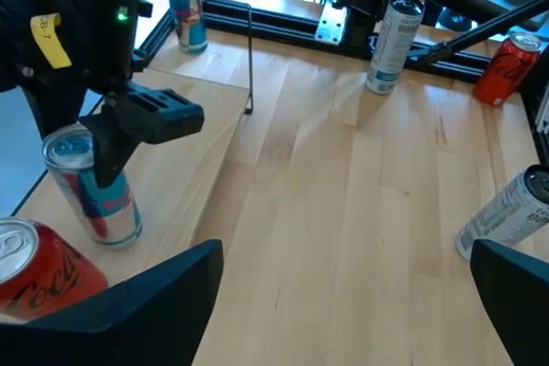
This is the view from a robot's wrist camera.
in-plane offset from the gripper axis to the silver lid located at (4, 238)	22.9 cm to the left / 5.6 cm down
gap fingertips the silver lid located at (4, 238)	26.4 cm
